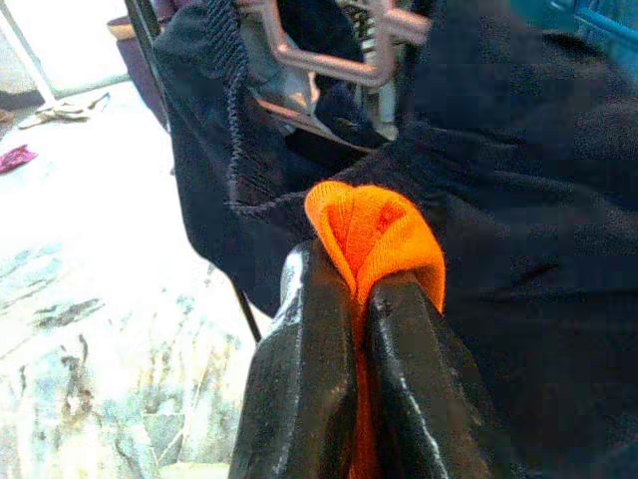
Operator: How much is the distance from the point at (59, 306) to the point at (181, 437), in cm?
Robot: roughly 53.7 cm
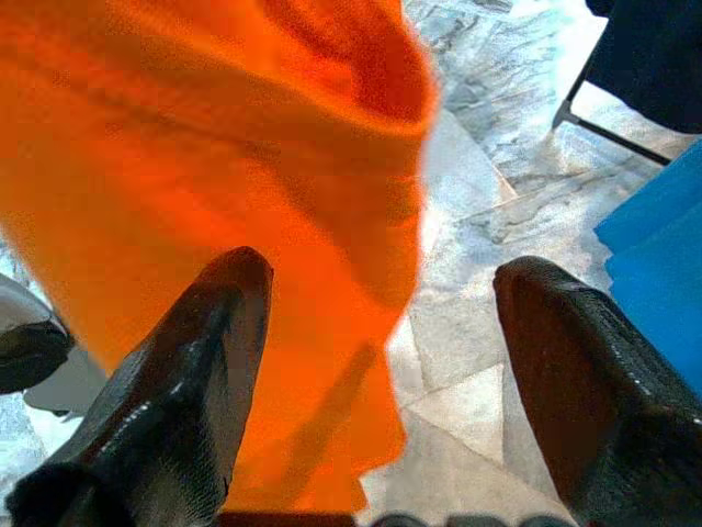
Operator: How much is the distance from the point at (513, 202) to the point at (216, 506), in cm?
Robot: roughly 93.5 cm
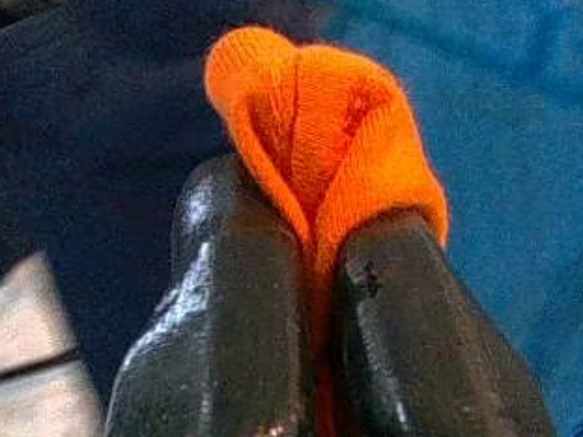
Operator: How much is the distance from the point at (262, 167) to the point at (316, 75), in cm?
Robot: roughly 1.2 cm
